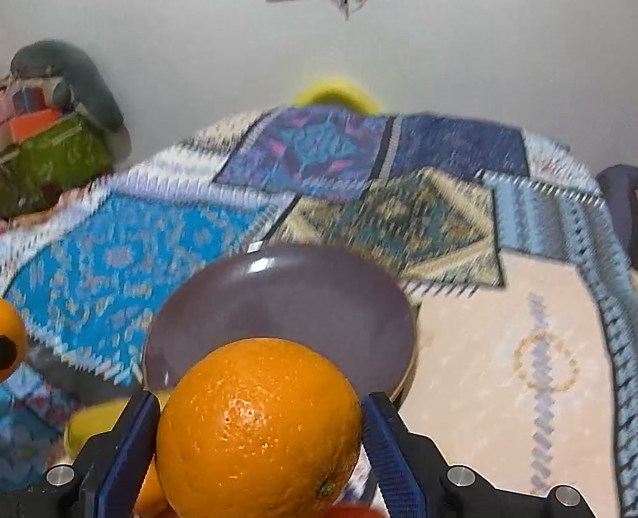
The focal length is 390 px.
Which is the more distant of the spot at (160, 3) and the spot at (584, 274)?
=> The spot at (160, 3)
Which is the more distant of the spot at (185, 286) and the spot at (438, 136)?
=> The spot at (438, 136)
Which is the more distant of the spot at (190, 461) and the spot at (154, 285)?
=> The spot at (154, 285)
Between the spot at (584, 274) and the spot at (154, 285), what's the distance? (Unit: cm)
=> Roughly 42.5 cm
